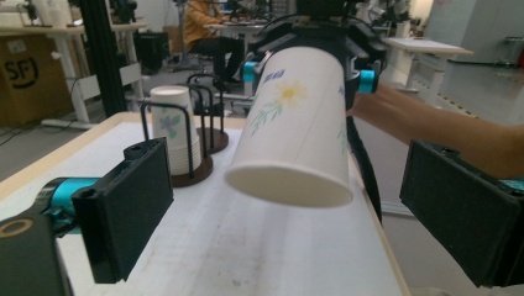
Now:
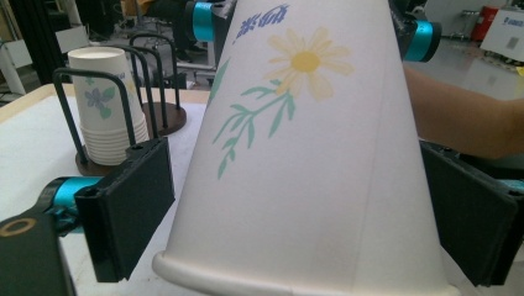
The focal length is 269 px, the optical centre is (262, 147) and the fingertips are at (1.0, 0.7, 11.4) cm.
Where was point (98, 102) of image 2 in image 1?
[168, 126]
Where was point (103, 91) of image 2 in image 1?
[172, 118]
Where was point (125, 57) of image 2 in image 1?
[188, 93]
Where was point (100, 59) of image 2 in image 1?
[172, 95]
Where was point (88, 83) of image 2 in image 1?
[162, 112]
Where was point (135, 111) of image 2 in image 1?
[193, 133]
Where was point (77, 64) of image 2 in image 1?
[156, 99]
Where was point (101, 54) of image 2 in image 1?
[173, 91]
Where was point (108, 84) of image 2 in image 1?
[176, 113]
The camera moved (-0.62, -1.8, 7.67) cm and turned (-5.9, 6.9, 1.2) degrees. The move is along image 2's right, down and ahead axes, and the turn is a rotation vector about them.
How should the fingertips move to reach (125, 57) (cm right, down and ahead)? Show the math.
In image 1: (188, 93)
Lens distortion: small
Without the rotation = (188, 93) rotated by (5.9, -6.9, -1.2) degrees = (148, 62)
Parallax in x = 148 − 125 = 23 px
Pixels from centre = 148 − 262 = -114 px
Depth = (focal length × move right − pixels from centre × move ahead) ÷ parallax = (269 × (-0.62) − (-114) × 7.67) ÷ 23 = (-166.78 − (-874.38)) ÷ 23 = 707.6 ÷ 23 = 30.8 cm
Right of the camera ≈ -15.8 cm
Down from the camera ≈ -10.5 cm
Offset = (right, down, depth) − fingertips = (-15.8, -10.5, 30.8) − (1.0, 0.7, 11.4) = (-16.8, -11.2, 19.4) cm
Between the fingers? no
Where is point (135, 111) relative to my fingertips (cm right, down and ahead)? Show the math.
In image 1: (193, 133)
Lens distortion: small
Without the rotation = (193, 133) rotated by (5.9, -6.9, -1.2) degrees = (156, 106)
Parallax in x = 156 − 135 = 21 px
Pixels from centre = 156 − 262 = -106 px
Depth = (focal length × move right − pixels from centre × move ahead) ÷ parallax = (269 × (-0.62) − (-106) × 7.67) ÷ 21 = (-166.78 − (-813.02)) ÷ 21 = 646.24 ÷ 21 = 30.8 cm
Right of the camera = (x − centre x) × depth ÷ focal length = (135 − 262) × 30.8 ÷ 269 = -14.5 cm
Down from the camera = (y − centre y) × depth ÷ focal length = (111 − 147) × 30.8 ÷ 269 = -4.1 cm
Offset = (right, down, depth) − fingertips = (-14.5, -4.1, 30.8) − (1.0, 0.7, 11.4) = (-15.5, -4.8, 19.4) cm
Between the fingers? no
